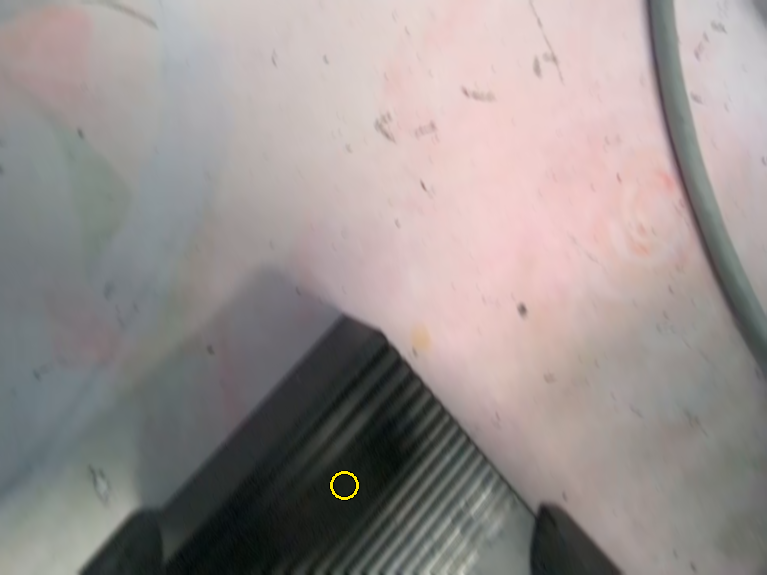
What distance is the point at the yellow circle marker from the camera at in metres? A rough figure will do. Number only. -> 0.11
